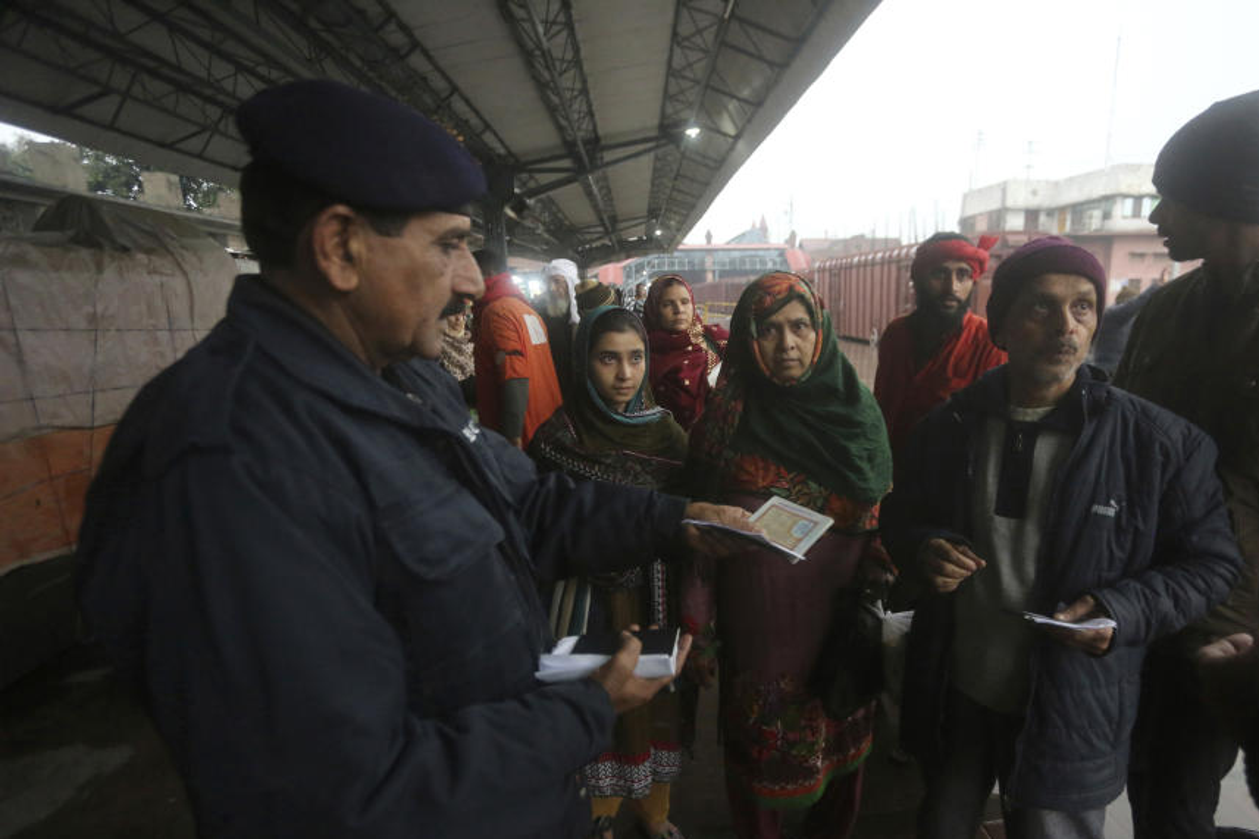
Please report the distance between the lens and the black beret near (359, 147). Close to 756 millimeters.
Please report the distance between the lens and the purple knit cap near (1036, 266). Close to 1193 millimeters.
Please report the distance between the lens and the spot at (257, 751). Close to 674 millimeters.
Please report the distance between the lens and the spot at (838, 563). Close to 1504 millimeters.
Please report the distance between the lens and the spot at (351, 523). Close to 739 millimeters.
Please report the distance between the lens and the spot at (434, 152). Close to 800 millimeters.
